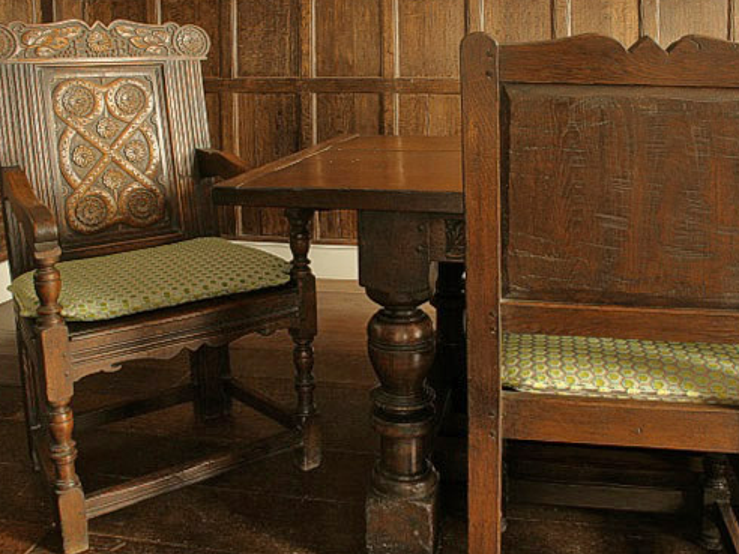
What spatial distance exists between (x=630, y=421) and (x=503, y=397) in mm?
206

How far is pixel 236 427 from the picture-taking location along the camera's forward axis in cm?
283

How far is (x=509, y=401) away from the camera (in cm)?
166

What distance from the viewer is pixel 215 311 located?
88.8 inches

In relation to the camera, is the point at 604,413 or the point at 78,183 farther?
the point at 78,183

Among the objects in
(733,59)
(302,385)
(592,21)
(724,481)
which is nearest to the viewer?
(733,59)

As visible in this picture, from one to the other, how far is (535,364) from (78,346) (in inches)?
37.6

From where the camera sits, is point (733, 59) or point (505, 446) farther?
point (505, 446)

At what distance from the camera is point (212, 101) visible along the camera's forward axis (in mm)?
4448

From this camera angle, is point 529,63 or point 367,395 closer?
point 529,63

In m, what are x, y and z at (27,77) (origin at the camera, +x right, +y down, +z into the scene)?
(-0.82, -0.48, 2.42)

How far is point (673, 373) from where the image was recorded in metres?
1.66

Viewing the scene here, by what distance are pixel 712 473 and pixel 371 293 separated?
836 millimetres

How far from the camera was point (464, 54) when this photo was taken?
1476mm

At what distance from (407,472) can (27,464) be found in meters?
1.13

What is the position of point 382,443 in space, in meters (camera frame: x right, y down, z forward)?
(0.03, 0.34, 2.05)

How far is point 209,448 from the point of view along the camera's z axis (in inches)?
106

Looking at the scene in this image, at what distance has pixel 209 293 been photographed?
7.43 feet

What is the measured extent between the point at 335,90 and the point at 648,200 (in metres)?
2.94

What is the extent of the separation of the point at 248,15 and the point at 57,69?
78.3 inches

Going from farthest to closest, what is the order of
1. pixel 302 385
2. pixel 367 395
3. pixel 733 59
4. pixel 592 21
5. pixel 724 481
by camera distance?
pixel 592 21 → pixel 367 395 → pixel 302 385 → pixel 724 481 → pixel 733 59

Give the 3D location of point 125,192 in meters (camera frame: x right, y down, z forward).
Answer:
(-0.63, -0.22, 2.58)

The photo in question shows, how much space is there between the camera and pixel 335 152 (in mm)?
2424
